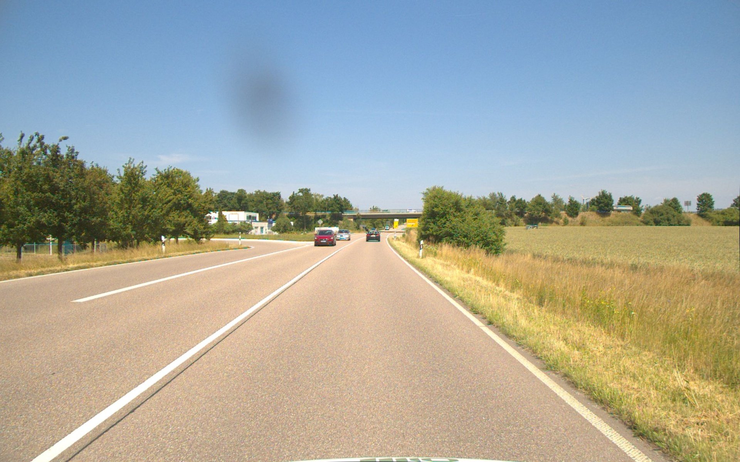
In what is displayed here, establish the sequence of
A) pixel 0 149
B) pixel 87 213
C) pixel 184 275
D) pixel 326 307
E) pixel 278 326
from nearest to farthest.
pixel 278 326 → pixel 326 307 → pixel 184 275 → pixel 0 149 → pixel 87 213

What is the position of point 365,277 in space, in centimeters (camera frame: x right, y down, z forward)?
(-33, 150, 1946)

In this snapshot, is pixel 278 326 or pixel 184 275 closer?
pixel 278 326

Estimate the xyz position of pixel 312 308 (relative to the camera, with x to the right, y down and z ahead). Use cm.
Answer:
(-124, 149, 1206)

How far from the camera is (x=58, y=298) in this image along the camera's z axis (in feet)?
42.7

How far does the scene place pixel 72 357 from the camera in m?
7.29

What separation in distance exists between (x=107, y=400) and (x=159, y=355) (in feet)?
6.41

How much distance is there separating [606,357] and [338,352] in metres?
3.19

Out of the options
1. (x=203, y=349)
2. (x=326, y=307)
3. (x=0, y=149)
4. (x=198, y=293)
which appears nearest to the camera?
(x=203, y=349)

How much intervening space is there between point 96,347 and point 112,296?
604 centimetres

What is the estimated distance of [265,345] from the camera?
809cm

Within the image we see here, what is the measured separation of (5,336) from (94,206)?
25.1 meters

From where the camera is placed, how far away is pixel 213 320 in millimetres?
10171

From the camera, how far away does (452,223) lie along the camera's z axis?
5308 cm

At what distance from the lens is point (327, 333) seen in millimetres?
9179

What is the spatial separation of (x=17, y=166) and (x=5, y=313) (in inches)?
1171

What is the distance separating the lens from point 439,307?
12.3 metres

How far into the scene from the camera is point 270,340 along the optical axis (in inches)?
335

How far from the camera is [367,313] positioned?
11377 mm

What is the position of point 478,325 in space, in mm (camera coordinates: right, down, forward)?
(1655, 1517, 10096)

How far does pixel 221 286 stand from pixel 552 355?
10.8 meters

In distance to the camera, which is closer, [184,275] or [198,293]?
[198,293]
